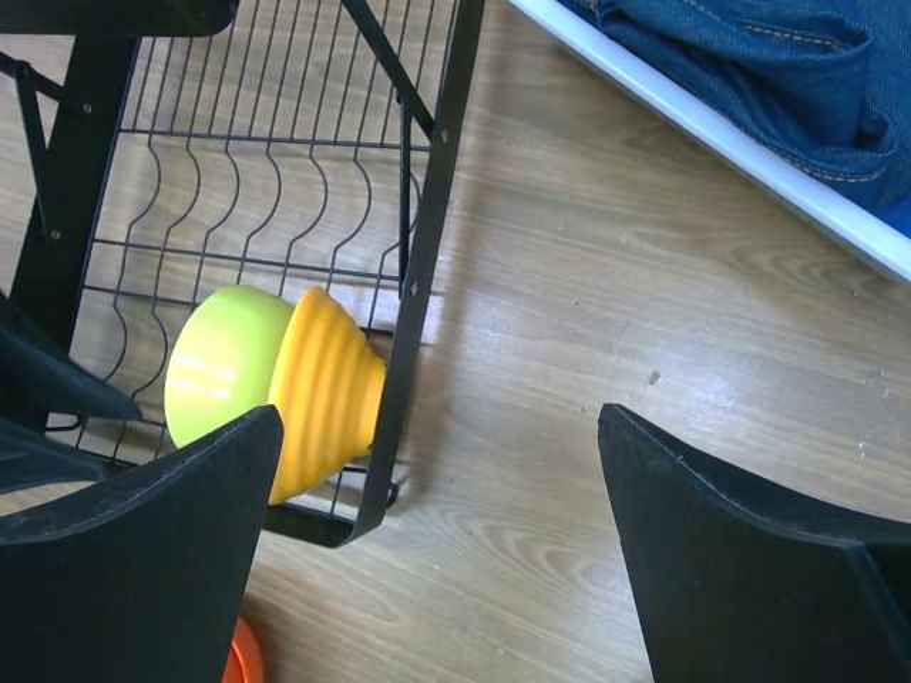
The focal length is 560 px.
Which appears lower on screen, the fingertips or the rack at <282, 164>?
the fingertips
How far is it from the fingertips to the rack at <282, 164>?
342 millimeters
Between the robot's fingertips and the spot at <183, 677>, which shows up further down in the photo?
the spot at <183, 677>
